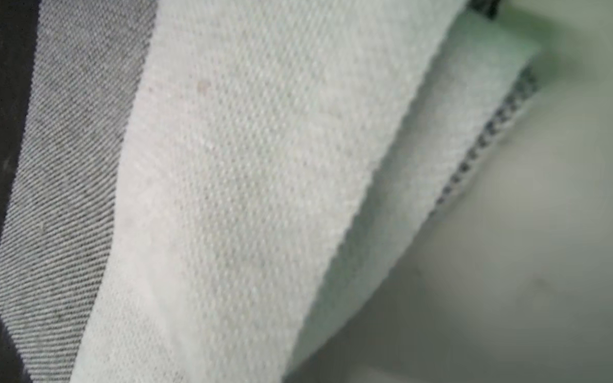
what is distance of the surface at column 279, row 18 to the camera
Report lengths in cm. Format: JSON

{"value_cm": 7.4}

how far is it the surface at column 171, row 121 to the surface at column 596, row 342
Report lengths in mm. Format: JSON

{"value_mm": 99}

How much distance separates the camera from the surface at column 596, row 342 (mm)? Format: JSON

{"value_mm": 81}

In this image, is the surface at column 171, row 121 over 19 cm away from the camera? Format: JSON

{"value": false}

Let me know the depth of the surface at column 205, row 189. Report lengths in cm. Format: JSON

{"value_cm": 7.8}

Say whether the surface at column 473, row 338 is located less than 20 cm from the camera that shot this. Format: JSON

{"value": true}

